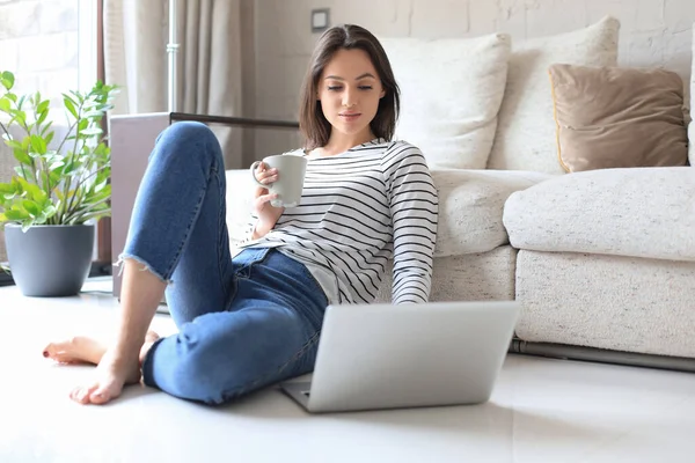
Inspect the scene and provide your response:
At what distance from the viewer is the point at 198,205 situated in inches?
56.9

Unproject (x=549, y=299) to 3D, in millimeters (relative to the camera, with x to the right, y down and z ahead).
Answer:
(434, 146, 1858)

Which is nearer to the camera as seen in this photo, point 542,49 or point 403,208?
point 403,208

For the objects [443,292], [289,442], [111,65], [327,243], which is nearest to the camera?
[289,442]

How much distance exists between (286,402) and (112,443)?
0.33m

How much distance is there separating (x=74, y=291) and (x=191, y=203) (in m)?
1.59

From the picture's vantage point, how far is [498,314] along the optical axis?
132 cm

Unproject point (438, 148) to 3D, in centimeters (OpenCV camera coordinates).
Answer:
(28, -26, 267)

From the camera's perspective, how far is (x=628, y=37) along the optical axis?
2838 mm

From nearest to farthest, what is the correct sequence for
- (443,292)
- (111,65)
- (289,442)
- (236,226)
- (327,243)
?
(289,442), (327,243), (443,292), (236,226), (111,65)

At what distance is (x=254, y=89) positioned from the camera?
3725mm

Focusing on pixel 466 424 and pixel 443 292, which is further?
pixel 443 292

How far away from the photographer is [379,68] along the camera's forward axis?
6.01 ft

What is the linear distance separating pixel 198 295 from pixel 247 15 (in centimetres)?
239

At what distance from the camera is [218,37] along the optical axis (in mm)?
3471

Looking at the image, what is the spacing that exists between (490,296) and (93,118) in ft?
5.03

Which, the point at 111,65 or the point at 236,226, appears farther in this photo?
the point at 111,65

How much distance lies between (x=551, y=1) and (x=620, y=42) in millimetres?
282

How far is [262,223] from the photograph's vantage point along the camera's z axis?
1.71m

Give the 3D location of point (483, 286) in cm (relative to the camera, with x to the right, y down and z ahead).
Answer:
(31, 12, 195)

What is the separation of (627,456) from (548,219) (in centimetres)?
69

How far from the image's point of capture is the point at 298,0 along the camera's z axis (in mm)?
3578

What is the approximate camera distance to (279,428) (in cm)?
131
